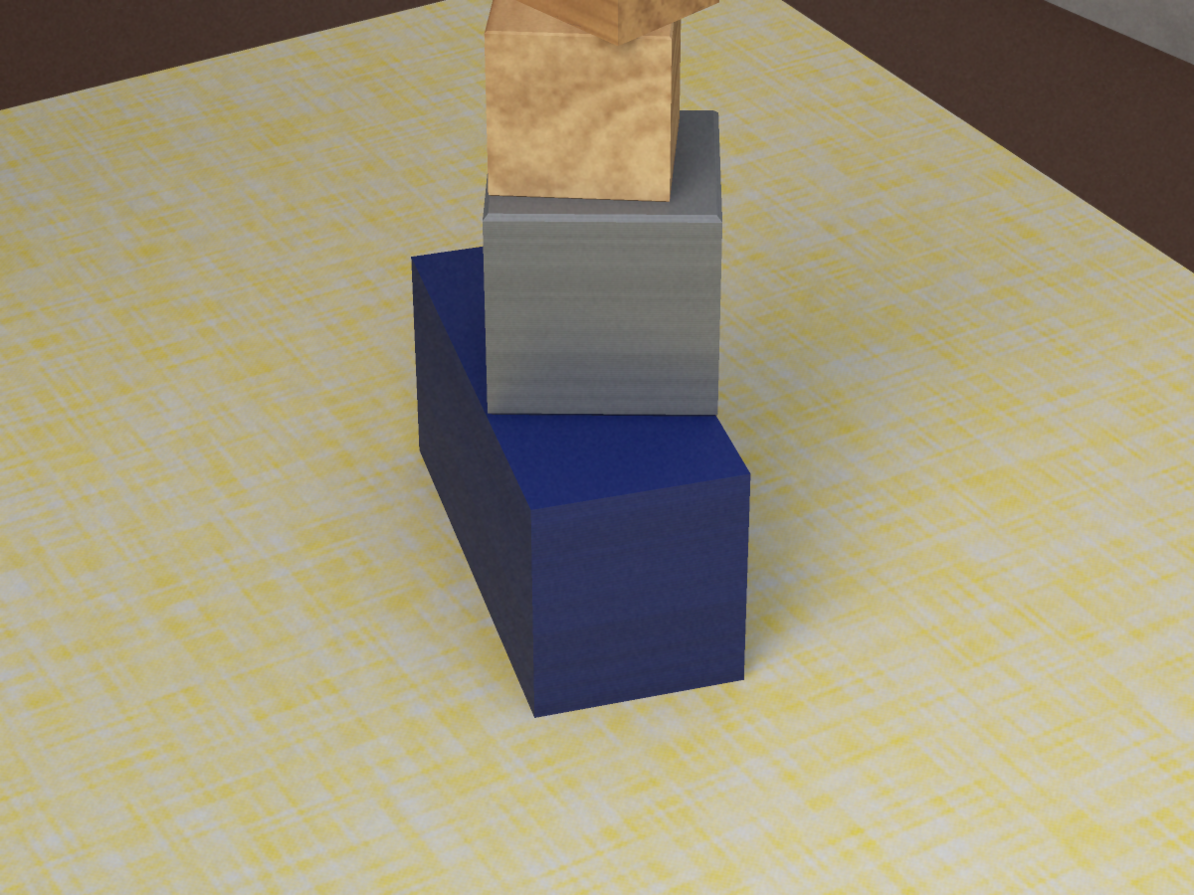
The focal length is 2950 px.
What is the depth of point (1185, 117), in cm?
276.7
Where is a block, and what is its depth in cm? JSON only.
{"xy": [581, 520], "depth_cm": 59.5}
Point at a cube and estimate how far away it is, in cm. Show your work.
Pixel: (578, 108)
Edges: (485, 97), (679, 104)
Span in the image = √((679 − 485)² + (104 − 97)²) = 194 px
Actual span ≈ 3.9 cm
Distance = focal length × actual span ÷ span in the image = 2950 × 3.9 ÷ 194 = 59.3 cm
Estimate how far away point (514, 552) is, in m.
0.61
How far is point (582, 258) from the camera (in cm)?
59.7
